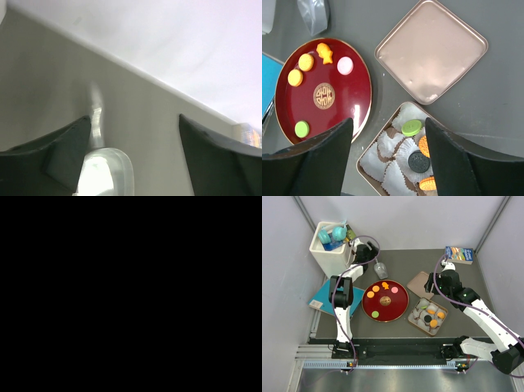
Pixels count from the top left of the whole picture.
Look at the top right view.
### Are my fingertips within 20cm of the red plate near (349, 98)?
No.

